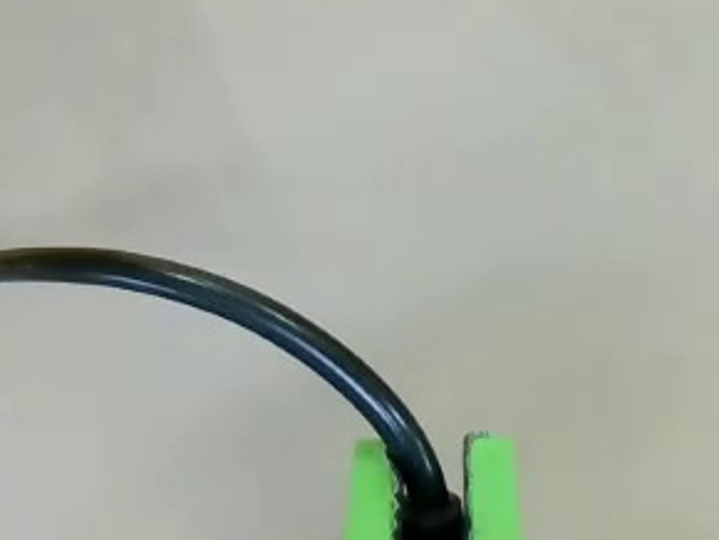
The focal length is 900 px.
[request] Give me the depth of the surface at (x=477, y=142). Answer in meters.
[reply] 0.319 meters
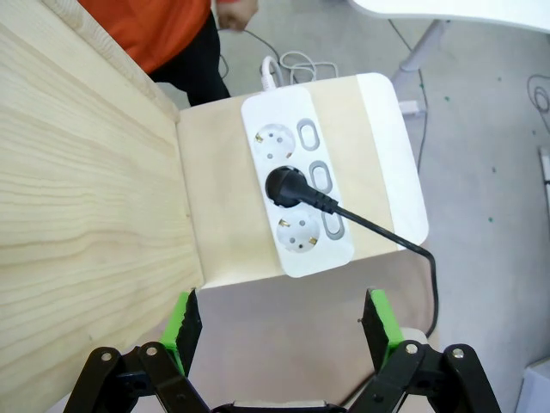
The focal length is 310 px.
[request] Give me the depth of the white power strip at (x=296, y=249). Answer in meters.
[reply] 0.278 meters
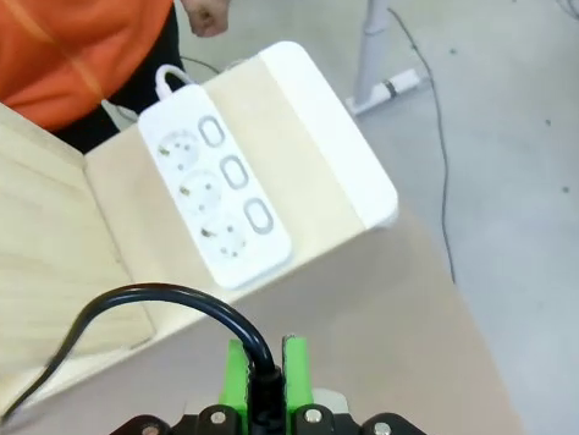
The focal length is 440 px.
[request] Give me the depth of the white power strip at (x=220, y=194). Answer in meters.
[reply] 0.356 meters
